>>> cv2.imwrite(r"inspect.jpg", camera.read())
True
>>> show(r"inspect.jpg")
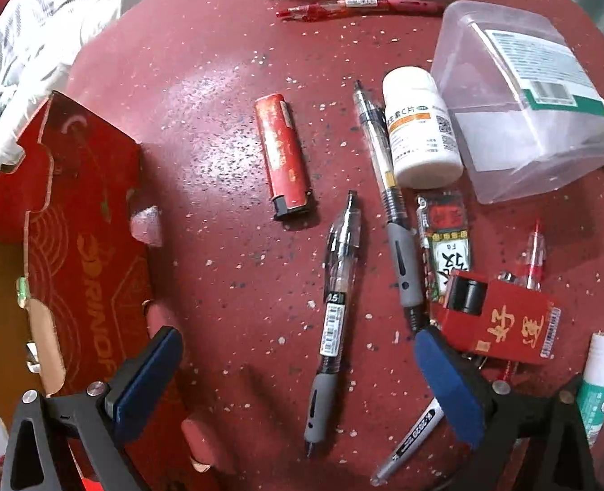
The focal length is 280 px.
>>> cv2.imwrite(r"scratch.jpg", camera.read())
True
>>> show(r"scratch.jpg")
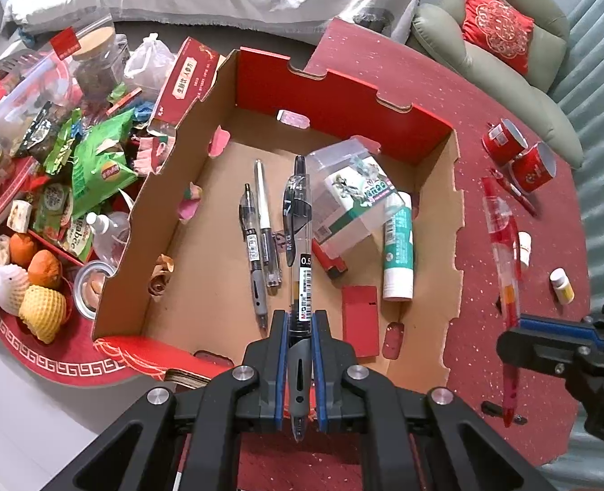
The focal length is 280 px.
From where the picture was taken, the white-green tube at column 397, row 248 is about 25.1 cm away.
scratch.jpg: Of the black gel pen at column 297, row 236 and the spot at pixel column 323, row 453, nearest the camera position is the black gel pen at column 297, row 236.
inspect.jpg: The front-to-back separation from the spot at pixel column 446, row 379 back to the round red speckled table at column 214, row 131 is 8.3 cm.
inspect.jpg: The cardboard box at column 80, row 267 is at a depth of 10.1 cm.
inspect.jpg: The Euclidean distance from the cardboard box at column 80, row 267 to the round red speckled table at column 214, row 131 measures 11.2 cm.
